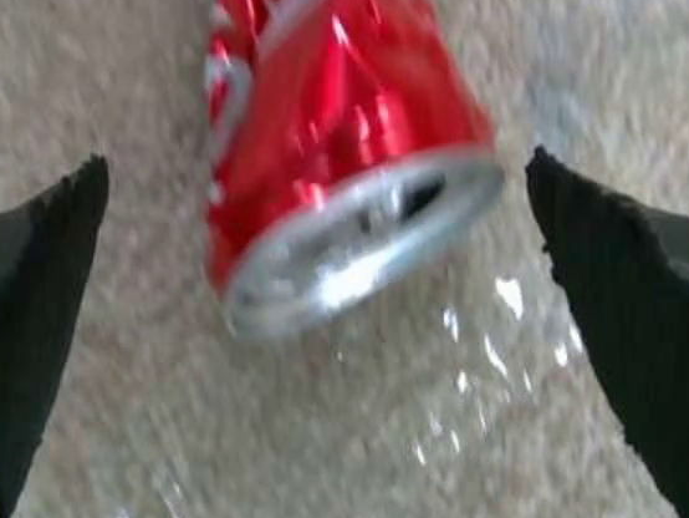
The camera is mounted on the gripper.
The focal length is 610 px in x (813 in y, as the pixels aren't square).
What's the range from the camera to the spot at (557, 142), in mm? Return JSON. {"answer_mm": 159}
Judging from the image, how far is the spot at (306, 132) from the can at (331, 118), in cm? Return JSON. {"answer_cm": 0.4}
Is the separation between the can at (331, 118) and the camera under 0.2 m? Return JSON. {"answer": true}
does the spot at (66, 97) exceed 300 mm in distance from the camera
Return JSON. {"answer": false}
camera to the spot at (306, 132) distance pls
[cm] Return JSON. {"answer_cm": 9.0}
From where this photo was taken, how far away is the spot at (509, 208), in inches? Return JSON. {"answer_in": 6.1}
